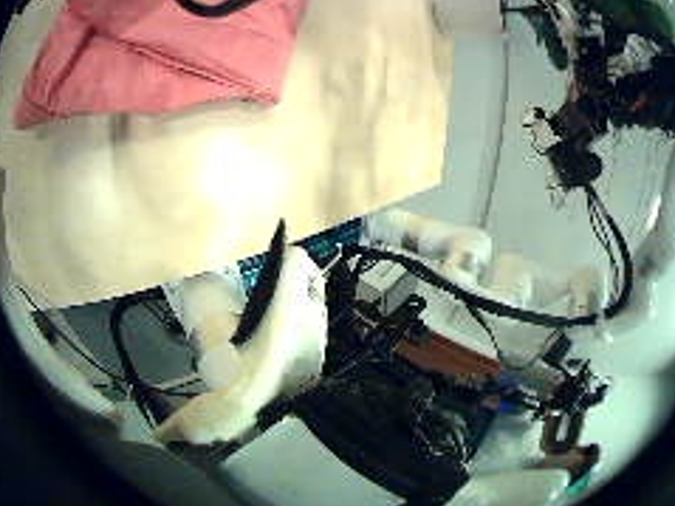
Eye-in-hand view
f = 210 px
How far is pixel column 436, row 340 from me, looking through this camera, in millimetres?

1509 millimetres

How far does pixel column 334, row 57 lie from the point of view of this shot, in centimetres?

25.2 centimetres

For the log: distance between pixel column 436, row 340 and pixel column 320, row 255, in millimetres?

1394 millimetres

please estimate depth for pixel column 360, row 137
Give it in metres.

0.376 metres

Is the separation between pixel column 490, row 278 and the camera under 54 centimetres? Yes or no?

yes

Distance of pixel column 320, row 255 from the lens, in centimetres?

53.3 centimetres

